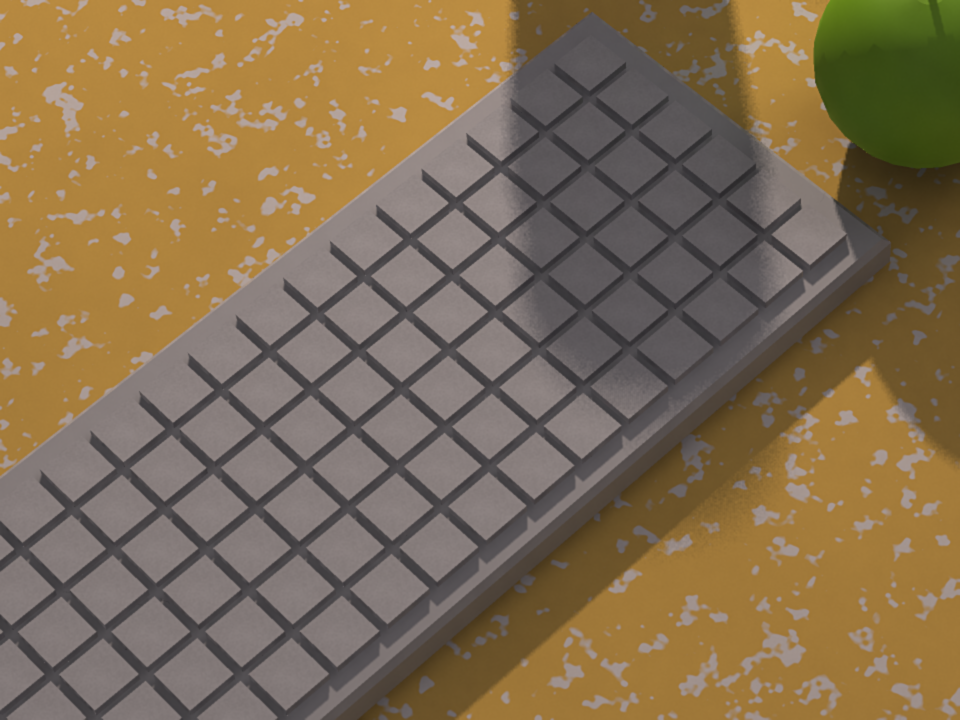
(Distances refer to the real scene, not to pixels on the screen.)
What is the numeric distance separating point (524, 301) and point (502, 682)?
4.72 inches

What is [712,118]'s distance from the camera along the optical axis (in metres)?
0.944

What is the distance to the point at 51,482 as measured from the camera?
887 mm

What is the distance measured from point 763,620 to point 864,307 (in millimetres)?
112

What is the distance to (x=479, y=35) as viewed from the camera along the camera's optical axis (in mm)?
987

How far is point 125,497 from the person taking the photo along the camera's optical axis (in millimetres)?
881

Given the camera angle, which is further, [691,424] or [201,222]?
[201,222]

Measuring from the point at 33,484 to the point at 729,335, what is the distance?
0.209 m

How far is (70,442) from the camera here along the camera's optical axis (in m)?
0.896

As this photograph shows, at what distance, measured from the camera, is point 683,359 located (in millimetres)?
893

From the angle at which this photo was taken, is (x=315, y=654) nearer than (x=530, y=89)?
Yes

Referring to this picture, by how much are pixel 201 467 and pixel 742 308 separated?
0.167 metres

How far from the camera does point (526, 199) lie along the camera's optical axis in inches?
36.55

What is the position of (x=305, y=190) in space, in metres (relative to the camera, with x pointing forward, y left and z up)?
(0.958, 0.055, 0.054)

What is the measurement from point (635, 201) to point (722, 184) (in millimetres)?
27

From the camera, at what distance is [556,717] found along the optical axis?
851mm

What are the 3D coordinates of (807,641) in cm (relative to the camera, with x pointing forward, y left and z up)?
(85.8, -9.3, -8.0)

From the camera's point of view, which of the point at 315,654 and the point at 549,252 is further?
the point at 549,252

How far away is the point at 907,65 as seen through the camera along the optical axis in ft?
2.944

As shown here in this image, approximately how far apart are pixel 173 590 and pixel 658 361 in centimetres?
15.7

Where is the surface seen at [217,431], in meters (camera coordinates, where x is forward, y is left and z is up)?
(0.891, 0.077, -0.021)
